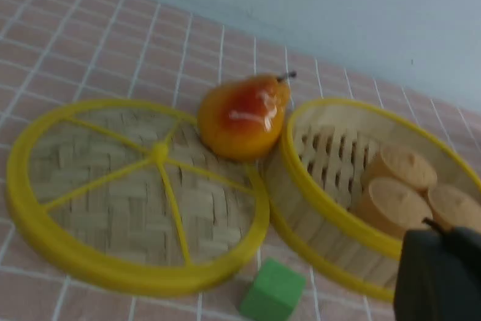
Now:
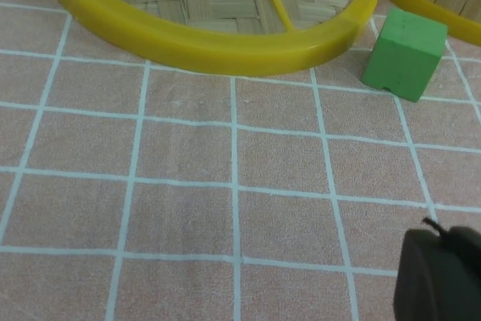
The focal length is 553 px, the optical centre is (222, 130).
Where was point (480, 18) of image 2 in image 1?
[339, 265]
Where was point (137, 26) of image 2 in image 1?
[65, 249]
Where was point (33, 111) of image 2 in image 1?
out of view
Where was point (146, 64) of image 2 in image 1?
[66, 279]
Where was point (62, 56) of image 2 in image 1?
[0, 265]
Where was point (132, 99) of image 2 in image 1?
[47, 312]
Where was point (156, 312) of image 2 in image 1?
out of view
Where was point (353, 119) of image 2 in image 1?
out of view
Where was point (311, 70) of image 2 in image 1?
[200, 295]
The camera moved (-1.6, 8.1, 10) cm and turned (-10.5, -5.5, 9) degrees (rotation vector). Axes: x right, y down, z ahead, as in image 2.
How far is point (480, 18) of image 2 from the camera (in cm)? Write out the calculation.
Match in image 1: (339, 265)
Lens distortion: small
Without the rotation = (339, 265) rotated by (10.5, 5.5, -9) degrees = (404, 140)
Shift in y = 140 - 18 = 122 px
Pixels from centre = 140 - 130 = 10 px
Depth = (focal length * move down - pixels from centre * move ahead) / shift = (553 * 8.1 - 10 * 10) / 122 = (4479.3 - 100) / 122 = 4379.3 / 122 = 35.9 cm
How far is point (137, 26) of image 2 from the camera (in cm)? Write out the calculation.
Match in image 1: (65, 249)
Lens distortion: small
Without the rotation = (65, 249) rotated by (10.5, 5.5, -9) degrees = (136, 163)
Shift in y = 163 - 26 = 137 px
Pixels from centre = 163 - 130 = 33 px
Depth = (focal length * move down - pixels from centre * move ahead) / shift = (553 * 8.1 - 33 * 10) / 137 = (4479.3 - 330) / 137 = 4149.3 / 137 = 30.3 cm
